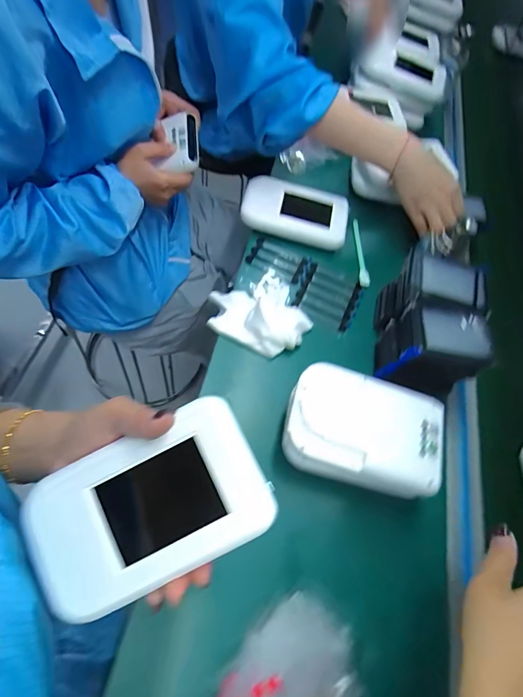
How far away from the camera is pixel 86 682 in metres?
0.376

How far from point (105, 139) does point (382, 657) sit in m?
0.677

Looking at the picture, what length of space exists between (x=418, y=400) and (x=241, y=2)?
1.721ft

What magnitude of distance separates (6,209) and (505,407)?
110.6 cm

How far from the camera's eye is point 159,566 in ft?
0.773

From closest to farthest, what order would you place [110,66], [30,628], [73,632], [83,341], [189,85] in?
[30,628]
[73,632]
[110,66]
[189,85]
[83,341]

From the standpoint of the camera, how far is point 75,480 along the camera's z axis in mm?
247

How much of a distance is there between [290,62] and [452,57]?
458 mm

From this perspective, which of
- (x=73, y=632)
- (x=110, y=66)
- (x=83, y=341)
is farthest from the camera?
(x=83, y=341)

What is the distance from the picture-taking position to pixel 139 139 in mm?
535

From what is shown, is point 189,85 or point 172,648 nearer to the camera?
point 172,648

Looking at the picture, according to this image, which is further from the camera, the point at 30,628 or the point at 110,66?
the point at 110,66

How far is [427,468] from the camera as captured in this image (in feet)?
1.168

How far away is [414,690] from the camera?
1.205 ft

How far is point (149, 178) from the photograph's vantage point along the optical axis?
53.7 cm

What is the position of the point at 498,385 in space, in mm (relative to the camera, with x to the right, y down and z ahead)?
(608, 95, 979)

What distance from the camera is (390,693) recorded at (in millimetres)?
373

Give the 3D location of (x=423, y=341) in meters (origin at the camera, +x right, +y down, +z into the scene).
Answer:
(0.169, -0.007, 0.396)

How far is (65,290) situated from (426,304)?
55.7 centimetres

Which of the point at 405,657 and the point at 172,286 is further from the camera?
the point at 172,286

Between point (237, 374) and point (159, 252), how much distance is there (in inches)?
12.89

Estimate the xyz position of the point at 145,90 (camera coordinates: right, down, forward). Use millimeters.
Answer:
(-147, -328, 485)

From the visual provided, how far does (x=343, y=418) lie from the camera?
0.366m
